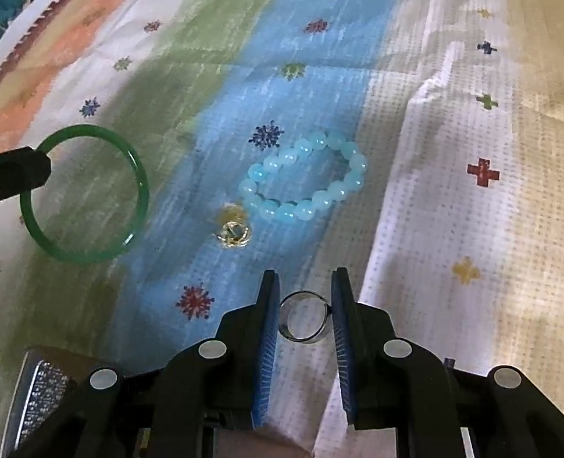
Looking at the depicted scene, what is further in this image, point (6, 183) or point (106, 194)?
point (106, 194)

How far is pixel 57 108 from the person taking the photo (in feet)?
0.979

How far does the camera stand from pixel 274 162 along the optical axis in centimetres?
22.1

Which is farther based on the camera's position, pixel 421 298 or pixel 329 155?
pixel 329 155

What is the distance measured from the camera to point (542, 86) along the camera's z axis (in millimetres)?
193

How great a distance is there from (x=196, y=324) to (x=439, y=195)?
0.156m

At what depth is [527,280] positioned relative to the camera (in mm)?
160

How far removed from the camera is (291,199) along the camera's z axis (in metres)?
0.210

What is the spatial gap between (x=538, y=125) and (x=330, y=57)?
159 millimetres

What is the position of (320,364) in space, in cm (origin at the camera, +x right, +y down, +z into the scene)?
(1.8, 7.0, 17.3)

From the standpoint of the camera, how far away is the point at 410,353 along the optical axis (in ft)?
0.252

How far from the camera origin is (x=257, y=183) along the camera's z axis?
220 millimetres

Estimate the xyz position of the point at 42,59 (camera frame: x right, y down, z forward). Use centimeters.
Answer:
(-32.7, -21.4, 35.8)

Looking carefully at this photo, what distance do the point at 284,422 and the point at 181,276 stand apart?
0.102 meters

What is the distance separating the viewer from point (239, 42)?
275 mm

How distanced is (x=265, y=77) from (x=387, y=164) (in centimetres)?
11.8

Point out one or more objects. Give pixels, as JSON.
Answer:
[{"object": "small silver ring", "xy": [304, 316]}, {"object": "pale blue bead bracelet", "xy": [303, 181]}]

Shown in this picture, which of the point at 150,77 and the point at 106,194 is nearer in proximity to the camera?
the point at 106,194
